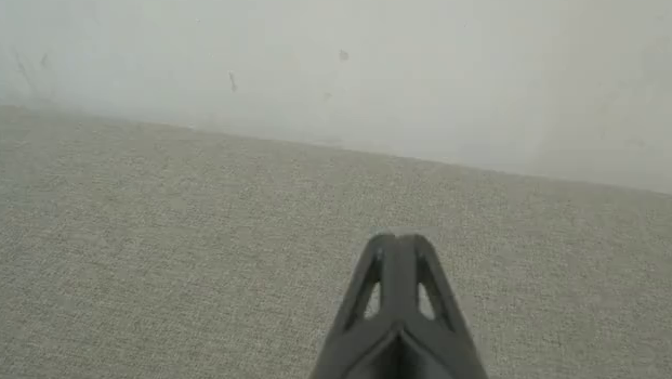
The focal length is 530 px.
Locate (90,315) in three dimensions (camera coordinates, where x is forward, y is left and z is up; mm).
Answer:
(293, 126, -65)

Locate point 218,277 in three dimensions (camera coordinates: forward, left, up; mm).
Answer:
(317, 67, -51)

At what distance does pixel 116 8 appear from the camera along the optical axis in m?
0.587

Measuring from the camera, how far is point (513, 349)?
27.8 centimetres

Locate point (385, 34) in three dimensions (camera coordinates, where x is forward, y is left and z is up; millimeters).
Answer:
(524, -48, 153)

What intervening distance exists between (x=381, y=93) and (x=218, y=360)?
1.181ft

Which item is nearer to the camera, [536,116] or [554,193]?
[554,193]

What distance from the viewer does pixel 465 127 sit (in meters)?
0.559

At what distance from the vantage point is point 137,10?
58.2cm

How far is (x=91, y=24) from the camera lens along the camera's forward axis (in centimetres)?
60.6

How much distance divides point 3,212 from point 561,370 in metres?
0.352

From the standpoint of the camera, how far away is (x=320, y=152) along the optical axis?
47.0cm

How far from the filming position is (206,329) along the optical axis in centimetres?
28.5

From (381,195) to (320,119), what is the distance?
22.0 centimetres

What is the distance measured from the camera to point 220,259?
1.086 ft

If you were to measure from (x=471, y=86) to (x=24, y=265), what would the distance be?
0.403m

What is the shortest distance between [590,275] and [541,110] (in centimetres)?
24.1

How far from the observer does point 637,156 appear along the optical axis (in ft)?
1.724

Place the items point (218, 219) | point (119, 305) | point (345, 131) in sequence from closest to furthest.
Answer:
1. point (119, 305)
2. point (218, 219)
3. point (345, 131)

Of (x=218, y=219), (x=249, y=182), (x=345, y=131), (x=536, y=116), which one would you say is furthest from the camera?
(x=345, y=131)

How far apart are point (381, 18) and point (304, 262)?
288 mm

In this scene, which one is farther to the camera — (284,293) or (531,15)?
(531,15)

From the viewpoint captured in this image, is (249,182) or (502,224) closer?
(502,224)
